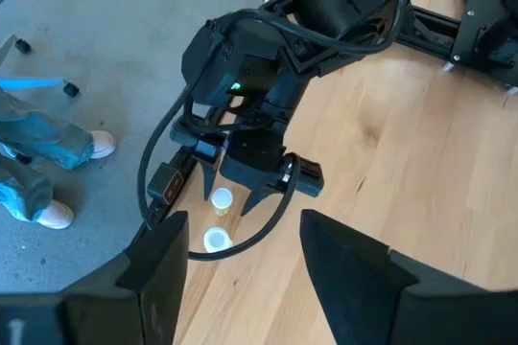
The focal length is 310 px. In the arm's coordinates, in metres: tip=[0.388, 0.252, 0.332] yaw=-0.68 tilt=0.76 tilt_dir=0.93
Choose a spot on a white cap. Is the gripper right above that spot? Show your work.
White cap: at (217, 240)
Spot straight below the gripper: (229, 278)
Gap right in the picture ≈ -0.016 m
Gap up in the picture ≈ 0.041 m
Picture right, in the arm's axes = (cos(yaw), sin(yaw)) = (cos(-0.68), sin(-0.68)) = (0.778, -0.629)
Picture up, in the arm's axes = (-sin(yaw), cos(yaw)) = (0.629, 0.778)
Move = gap right × picture right + gap up × picture up = -0.016 × (0.778, -0.629) + 0.041 × (0.629, 0.778) = (0.013, 0.042) m
Target = tip + move = (0.388, 0.252) + (0.013, 0.042) = (0.401, 0.294) m
Length of the move = √(0.013² + 0.042²) = 0.044 m
Lined up (within 0.02 m)? 0.044 ≥ 0.02, so no
